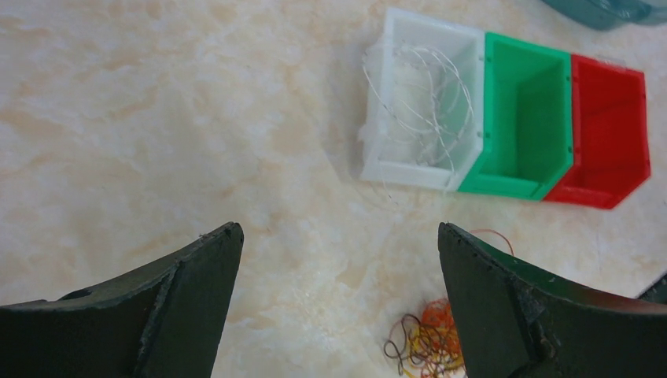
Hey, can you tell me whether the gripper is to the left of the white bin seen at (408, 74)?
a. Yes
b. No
a
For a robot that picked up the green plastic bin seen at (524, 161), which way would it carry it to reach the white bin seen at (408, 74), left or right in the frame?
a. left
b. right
a
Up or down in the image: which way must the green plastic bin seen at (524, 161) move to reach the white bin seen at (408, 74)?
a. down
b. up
b
